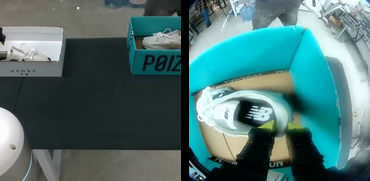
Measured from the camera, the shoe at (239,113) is 156 mm away.
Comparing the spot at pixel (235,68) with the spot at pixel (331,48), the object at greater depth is the spot at pixel (331,48).
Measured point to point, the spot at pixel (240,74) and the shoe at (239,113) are 93 mm apart.
